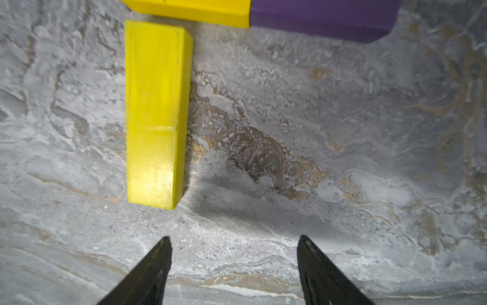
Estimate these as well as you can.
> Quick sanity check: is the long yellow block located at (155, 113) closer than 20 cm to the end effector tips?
Yes.
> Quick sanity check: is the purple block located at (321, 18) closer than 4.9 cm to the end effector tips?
No.
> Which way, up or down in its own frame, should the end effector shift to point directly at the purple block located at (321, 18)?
Up.
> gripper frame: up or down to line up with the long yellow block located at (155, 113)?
Up.
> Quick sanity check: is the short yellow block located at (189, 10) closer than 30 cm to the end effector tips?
Yes.
